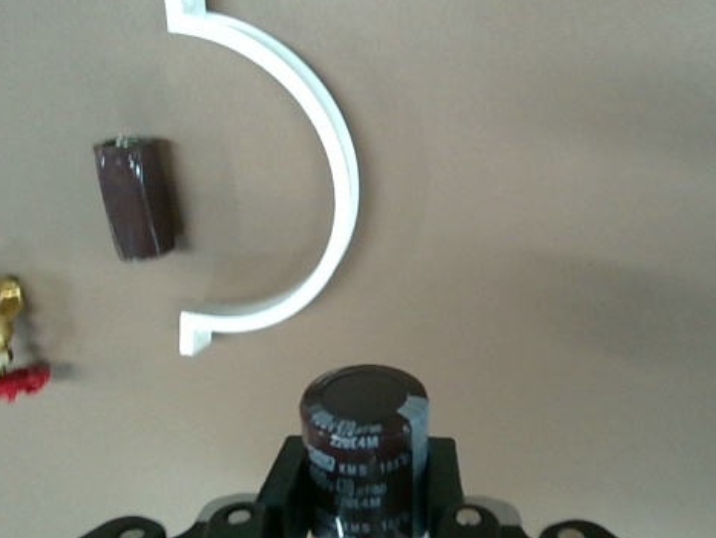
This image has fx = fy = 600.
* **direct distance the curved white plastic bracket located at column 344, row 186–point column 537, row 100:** 0.099 meters
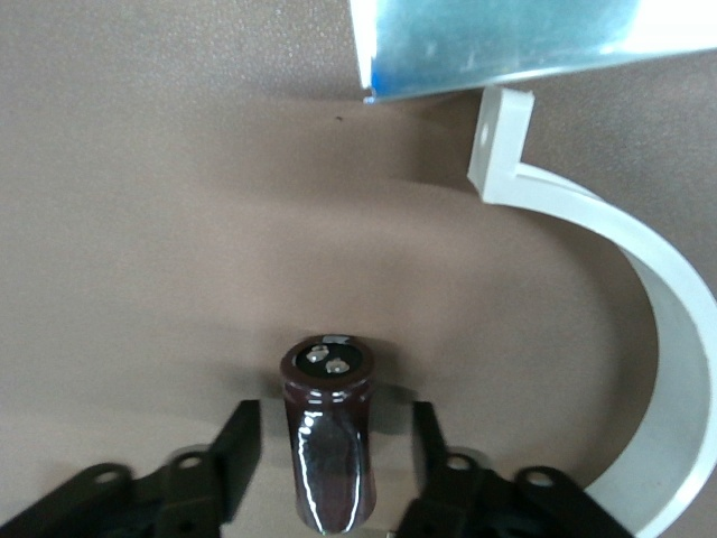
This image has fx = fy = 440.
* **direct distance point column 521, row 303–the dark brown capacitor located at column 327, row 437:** 0.076 meters
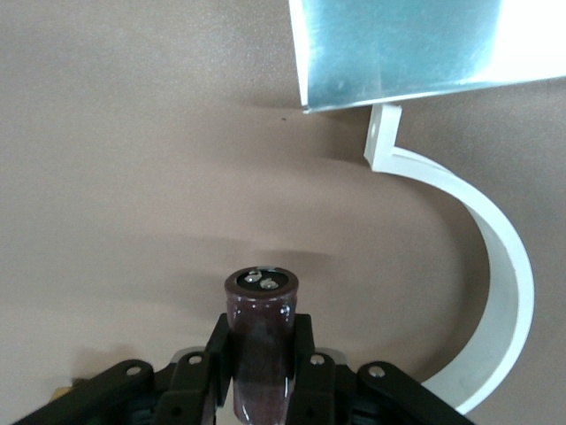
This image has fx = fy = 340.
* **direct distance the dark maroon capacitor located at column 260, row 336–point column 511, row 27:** 0.137 meters
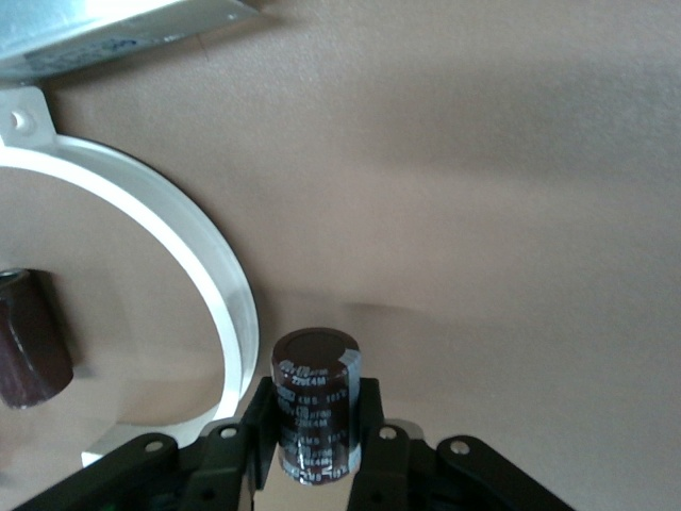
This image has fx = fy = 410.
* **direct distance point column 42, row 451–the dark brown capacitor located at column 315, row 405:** 0.229 meters
